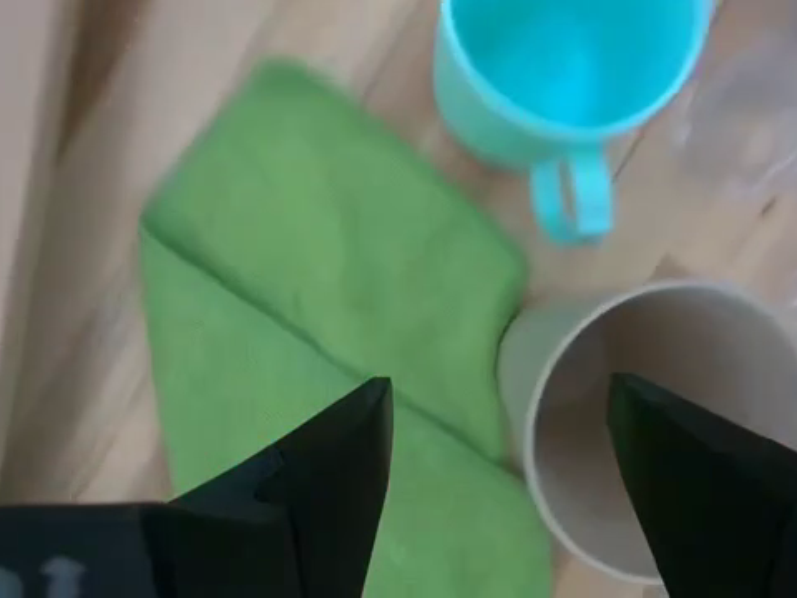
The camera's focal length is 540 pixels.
How far does the arm still need to advance before the fingertips are even with the bright blue mug? Measure in cm. Number only.
17.0

If I want the jaws centered on the bright blue mug vertically in the wrist view, how far up or down do I go? Measure in cm.
up 7.3

What's the sideways correction so the jaws line up with the green cloth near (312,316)? Measure in cm.
left 7.3

depth from camera for the green cloth
Measure in cm. Number only.
24.7

teleop check: sideways distance from claw to the bright blue mug? Measure in cm.
right 4.0

